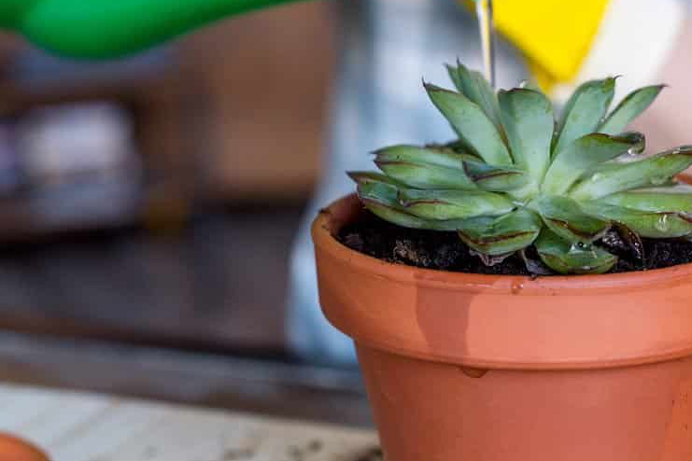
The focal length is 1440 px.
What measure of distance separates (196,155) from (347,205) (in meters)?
3.12

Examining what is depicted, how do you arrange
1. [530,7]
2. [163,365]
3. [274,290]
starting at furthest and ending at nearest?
1. [274,290]
2. [163,365]
3. [530,7]

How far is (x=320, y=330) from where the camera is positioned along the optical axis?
1228 mm

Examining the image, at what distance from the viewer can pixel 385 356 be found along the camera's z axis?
1.95 ft

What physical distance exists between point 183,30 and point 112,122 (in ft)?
9.64

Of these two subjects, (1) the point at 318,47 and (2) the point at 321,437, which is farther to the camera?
(1) the point at 318,47

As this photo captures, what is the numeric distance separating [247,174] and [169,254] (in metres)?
0.41

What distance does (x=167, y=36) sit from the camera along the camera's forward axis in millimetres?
752

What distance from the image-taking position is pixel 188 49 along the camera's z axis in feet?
12.3

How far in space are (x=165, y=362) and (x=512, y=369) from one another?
1.61ft

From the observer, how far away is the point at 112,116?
12.1 feet

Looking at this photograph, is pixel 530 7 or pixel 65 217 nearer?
pixel 530 7

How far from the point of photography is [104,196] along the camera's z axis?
11.8ft

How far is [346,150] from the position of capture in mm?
1249

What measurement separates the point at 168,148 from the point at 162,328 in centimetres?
79

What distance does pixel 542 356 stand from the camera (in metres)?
0.55

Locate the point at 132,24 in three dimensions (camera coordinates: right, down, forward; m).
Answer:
(-0.11, -0.11, 0.74)

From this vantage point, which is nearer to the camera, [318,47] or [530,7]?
[530,7]

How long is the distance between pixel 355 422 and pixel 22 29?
32 cm

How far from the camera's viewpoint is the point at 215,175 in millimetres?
3881

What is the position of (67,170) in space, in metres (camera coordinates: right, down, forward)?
(-0.70, -0.15, 3.57)

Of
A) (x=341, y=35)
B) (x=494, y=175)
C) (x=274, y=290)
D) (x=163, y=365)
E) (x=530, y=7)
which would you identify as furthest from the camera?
(x=274, y=290)

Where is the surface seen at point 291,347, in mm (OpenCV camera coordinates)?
(-47, 100, 1228)
